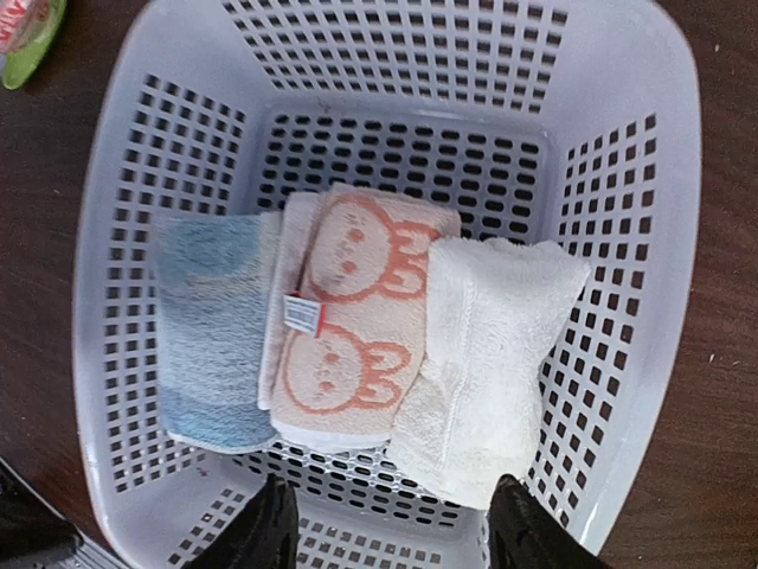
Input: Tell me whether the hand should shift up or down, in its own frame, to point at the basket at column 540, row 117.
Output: up
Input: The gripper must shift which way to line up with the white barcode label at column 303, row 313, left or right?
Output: left
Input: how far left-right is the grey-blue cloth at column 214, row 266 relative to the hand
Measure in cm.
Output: left 8 cm
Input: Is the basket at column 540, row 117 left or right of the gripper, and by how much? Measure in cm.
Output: right 8 cm
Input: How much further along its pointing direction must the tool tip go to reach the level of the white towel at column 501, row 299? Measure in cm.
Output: 8 cm
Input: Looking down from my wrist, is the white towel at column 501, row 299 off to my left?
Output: no
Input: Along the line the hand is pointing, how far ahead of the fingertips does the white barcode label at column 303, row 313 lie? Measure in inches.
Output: 4 in
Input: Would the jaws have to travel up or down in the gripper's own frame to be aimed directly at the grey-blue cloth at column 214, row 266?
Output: up
